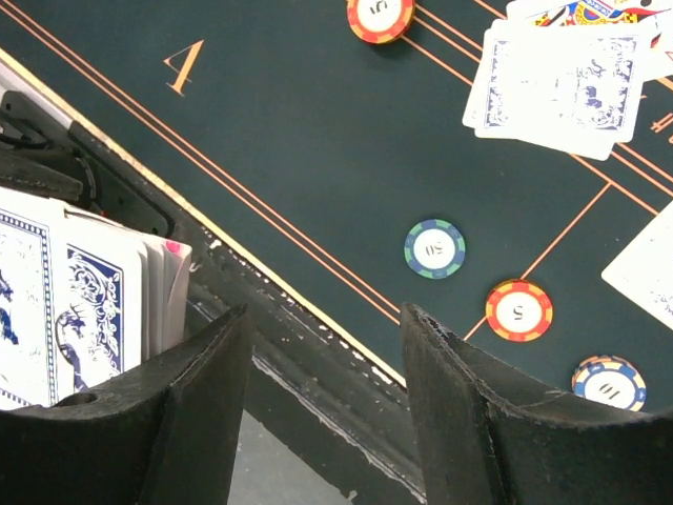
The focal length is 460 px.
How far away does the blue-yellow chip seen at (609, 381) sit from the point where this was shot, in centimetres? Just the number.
29.2

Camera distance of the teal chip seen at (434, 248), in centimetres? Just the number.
30.6

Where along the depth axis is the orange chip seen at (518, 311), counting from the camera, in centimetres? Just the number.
29.4

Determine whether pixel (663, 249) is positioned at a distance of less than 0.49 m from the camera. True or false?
True.

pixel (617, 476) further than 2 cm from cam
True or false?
True.

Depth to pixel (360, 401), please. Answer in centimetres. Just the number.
35.8

